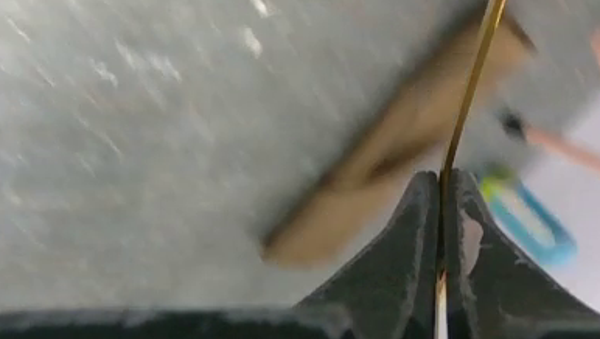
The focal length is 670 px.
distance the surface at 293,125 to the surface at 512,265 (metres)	0.348
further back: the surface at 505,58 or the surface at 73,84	surface at 505,58
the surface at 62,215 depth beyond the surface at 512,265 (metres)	0.287
